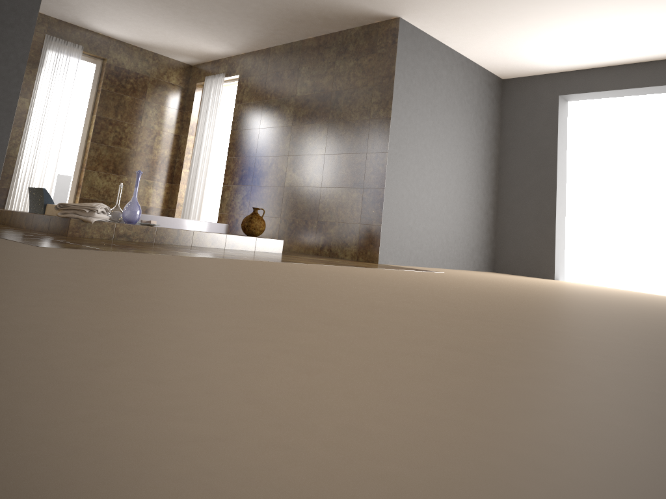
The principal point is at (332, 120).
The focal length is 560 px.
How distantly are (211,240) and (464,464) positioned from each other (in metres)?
4.45

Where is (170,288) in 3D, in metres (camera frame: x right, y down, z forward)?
(-0.41, 0.43, 1.43)

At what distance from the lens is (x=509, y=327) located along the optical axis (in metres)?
1.40

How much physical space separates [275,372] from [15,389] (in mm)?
282

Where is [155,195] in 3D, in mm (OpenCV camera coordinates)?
(-2478, 1054, 7831)

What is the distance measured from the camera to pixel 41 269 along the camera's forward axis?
1.54 meters

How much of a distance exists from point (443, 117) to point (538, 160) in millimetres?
1485

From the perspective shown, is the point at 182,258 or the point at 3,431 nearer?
the point at 3,431

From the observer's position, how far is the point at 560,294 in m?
3.37

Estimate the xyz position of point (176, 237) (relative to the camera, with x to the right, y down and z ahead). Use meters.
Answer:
(-1.24, 0.93, 4.45)

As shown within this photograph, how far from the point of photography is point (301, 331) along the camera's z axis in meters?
1.00

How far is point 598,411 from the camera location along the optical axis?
0.66 m

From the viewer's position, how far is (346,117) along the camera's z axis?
237 inches

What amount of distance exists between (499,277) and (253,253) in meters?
2.27

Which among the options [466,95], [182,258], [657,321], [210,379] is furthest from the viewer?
[466,95]

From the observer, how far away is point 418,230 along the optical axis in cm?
582

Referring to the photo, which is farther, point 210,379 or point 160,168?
point 160,168

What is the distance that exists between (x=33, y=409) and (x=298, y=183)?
585 centimetres

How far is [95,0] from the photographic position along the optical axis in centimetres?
628

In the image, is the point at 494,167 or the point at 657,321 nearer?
the point at 657,321

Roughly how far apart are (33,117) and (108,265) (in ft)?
18.3

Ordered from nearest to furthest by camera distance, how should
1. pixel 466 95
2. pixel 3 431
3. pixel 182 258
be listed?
pixel 3 431, pixel 182 258, pixel 466 95

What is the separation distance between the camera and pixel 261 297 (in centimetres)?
146
